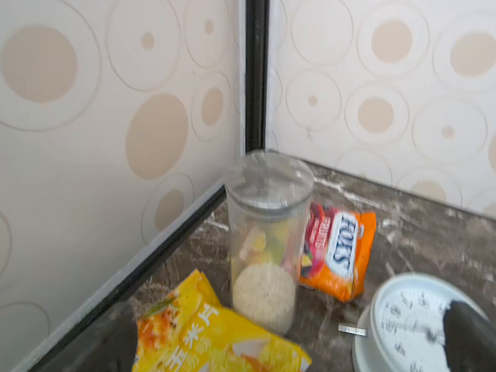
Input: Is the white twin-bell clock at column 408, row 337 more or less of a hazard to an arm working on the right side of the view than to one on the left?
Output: more
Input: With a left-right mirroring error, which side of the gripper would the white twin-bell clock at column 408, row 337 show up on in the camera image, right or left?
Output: left
